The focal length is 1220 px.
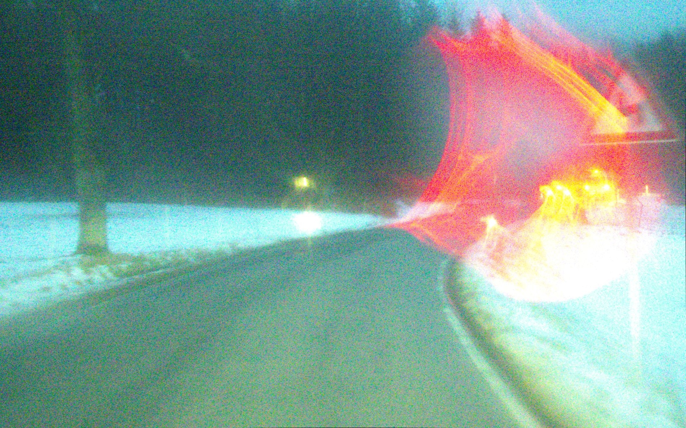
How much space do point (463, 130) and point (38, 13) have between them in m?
20.2

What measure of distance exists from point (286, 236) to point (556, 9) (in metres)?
36.3

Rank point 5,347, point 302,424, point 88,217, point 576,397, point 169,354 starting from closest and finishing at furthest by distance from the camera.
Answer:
point 302,424
point 576,397
point 169,354
point 5,347
point 88,217

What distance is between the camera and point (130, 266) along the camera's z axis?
2784cm

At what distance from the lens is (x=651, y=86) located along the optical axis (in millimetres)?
9852

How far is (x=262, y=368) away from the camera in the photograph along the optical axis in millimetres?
11069

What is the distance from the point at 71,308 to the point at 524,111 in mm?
9921

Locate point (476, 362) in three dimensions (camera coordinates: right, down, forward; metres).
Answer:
(1.25, 1.40, 11.31)

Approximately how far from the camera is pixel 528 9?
990cm

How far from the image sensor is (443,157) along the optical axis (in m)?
10.2

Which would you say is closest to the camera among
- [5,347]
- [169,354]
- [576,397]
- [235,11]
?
[576,397]

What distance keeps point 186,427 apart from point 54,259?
21.9 metres

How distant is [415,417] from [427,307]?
8.14 meters

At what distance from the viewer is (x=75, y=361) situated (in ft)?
38.6

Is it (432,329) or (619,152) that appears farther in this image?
(432,329)

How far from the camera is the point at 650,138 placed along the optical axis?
32.3ft

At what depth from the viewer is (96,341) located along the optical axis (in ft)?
43.9

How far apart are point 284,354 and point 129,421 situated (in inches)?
140

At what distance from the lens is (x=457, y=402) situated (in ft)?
30.8

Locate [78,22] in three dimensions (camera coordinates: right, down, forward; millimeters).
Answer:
(-6261, -4439, 29186)

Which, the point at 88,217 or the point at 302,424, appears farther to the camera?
the point at 88,217

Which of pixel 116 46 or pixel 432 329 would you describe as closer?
pixel 432 329

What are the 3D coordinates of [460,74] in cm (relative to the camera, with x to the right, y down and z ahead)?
(99, -112, 1015)
